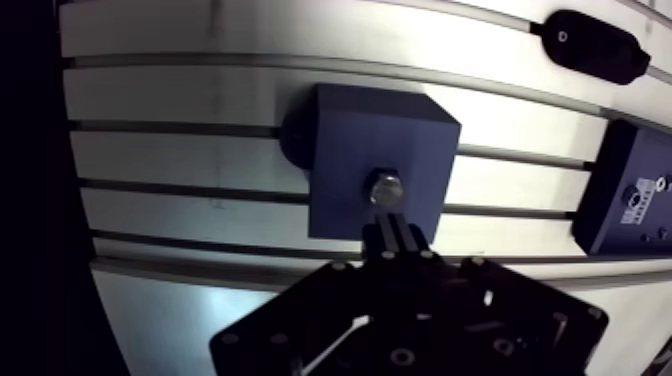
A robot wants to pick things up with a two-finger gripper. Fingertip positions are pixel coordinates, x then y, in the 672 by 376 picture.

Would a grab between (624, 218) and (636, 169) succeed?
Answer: Yes

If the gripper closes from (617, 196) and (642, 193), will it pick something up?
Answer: Yes

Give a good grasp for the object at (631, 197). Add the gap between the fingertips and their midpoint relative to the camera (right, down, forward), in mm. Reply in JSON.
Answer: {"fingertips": [[619, 213], [640, 176]], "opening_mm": 42, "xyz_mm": [294, 3, 279]}

